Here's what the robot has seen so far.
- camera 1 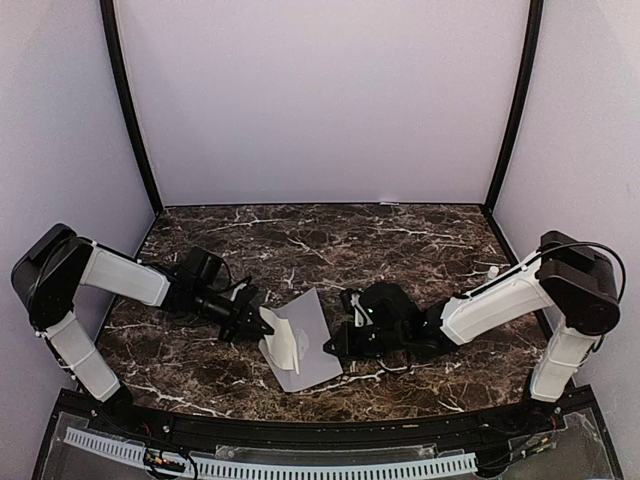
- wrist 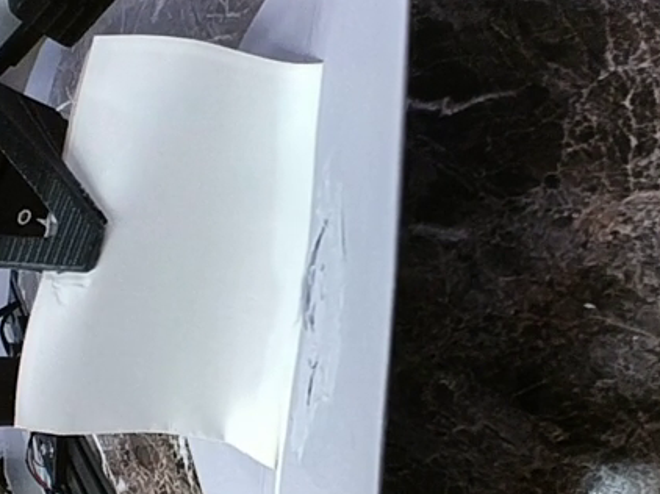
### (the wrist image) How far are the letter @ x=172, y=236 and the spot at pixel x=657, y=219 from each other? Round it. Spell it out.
Thirteen centimetres.

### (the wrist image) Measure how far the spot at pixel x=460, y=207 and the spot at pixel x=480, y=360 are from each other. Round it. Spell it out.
Four centimetres.

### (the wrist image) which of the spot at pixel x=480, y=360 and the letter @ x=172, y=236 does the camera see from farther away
The letter @ x=172, y=236.

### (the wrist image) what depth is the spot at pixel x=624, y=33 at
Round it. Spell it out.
Ten centimetres.

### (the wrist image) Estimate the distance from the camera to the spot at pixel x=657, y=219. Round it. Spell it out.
Nine centimetres.

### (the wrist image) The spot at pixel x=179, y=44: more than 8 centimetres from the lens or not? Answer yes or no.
Yes.

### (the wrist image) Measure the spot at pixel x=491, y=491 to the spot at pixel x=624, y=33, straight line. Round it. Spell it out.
Eleven centimetres.

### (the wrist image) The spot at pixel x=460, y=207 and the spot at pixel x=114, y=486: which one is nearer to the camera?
The spot at pixel x=460, y=207.

